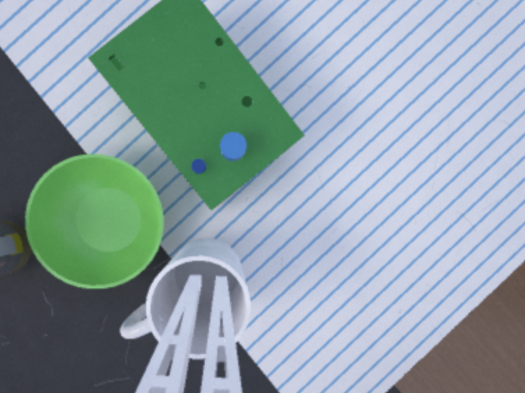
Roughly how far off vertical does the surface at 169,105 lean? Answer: Roughly 90 deg.
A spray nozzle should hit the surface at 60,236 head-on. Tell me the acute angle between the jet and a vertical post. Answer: Roughly 48 deg.
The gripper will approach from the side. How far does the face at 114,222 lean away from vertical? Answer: Roughly 90 deg.
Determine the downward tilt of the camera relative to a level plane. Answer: Roughly 83 deg.
